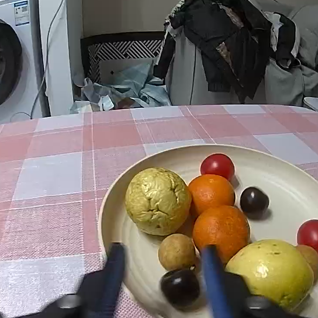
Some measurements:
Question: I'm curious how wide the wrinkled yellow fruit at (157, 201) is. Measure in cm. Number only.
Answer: 4.6

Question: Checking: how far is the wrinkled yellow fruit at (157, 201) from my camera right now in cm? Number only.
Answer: 17.3

